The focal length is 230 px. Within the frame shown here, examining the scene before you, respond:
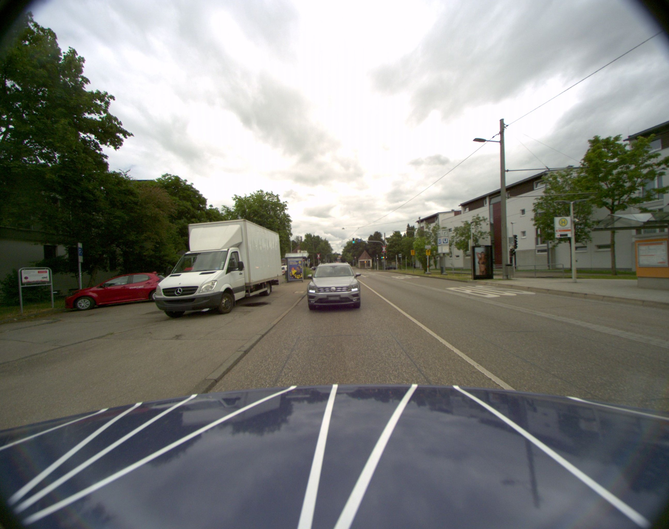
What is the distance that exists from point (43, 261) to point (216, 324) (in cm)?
1770

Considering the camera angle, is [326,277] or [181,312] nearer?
[181,312]

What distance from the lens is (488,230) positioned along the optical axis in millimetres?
34333

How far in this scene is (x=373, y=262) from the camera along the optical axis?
3035 inches

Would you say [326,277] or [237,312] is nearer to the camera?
[237,312]

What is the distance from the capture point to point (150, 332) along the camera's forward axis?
243 inches

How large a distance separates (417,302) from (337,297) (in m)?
3.98

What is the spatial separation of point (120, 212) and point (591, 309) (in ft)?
70.8

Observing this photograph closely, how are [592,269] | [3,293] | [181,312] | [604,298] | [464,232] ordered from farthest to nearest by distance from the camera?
[464,232] > [592,269] > [3,293] > [604,298] > [181,312]

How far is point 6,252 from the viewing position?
13.4 m

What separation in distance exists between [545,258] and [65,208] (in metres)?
41.4

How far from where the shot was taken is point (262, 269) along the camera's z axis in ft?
35.2

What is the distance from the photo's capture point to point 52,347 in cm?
536

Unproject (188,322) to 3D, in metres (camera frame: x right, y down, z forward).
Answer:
(-4.55, 1.70, 7.22)

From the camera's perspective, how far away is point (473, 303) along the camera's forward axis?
9.24 m

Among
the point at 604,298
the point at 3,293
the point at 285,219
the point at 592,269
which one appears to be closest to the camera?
the point at 604,298

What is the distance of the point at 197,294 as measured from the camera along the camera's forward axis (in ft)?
22.3

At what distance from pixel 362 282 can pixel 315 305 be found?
1296 cm

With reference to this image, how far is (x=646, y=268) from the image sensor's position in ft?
27.9

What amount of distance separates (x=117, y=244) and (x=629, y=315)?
2563 centimetres

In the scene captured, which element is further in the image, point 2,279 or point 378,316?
point 2,279

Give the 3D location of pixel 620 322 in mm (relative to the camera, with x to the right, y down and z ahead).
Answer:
(7146, 1388, 5902)

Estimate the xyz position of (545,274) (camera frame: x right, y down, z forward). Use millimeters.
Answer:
(19383, 652, 21736)
